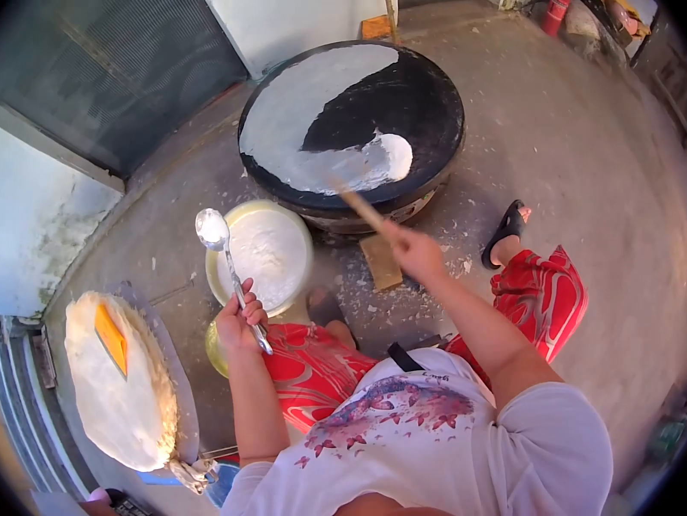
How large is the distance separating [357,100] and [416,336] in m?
0.682

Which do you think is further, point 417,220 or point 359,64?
point 417,220

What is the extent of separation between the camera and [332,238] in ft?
2.568

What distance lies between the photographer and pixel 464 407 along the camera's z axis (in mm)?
238

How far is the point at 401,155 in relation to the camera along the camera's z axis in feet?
1.715

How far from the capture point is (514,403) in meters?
0.188

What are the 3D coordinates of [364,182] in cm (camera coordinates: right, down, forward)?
(4.3, -15.5, 53.4)

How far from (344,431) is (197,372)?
0.777 m

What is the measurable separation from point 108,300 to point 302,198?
0.547 metres

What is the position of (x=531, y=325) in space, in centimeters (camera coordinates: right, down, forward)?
(34.9, 13.0, 38.9)

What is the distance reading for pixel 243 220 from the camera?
2.492ft

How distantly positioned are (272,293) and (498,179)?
870mm

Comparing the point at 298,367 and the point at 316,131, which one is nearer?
the point at 298,367

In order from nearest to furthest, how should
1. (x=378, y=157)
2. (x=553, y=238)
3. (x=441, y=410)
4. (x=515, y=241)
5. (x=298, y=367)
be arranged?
1. (x=441, y=410)
2. (x=298, y=367)
3. (x=378, y=157)
4. (x=515, y=241)
5. (x=553, y=238)

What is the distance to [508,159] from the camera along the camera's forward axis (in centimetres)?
82.7

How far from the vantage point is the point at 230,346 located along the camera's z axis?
0.335m

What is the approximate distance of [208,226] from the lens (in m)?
0.507

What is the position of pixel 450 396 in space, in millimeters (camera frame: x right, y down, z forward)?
(128, 166, 265)

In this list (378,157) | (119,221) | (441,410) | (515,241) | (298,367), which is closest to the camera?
(441,410)

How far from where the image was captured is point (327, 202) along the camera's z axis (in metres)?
0.551

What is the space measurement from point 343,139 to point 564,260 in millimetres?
565

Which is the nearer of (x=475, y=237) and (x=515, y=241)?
(x=515, y=241)

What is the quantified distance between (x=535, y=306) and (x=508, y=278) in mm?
170
